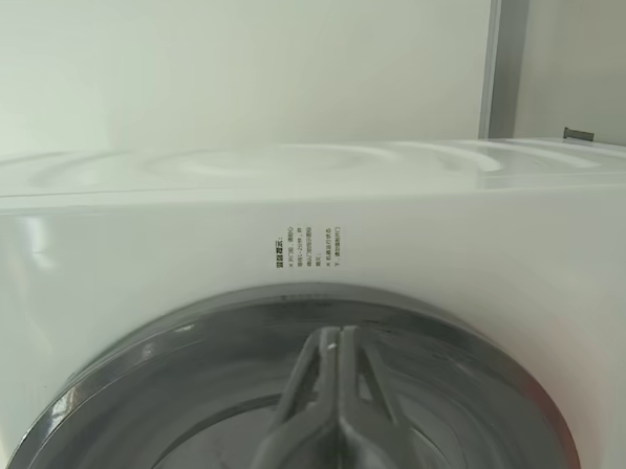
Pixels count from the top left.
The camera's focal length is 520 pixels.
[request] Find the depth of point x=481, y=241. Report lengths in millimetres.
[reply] around 396 millimetres
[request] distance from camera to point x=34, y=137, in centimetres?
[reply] around 98.8 centimetres
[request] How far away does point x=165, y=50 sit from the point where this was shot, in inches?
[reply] around 38.3 inches
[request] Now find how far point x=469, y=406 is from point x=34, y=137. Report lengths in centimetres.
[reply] around 89.8 centimetres
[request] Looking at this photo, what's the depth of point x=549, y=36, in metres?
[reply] around 0.964 metres
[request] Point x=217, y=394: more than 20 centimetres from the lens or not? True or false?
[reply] true
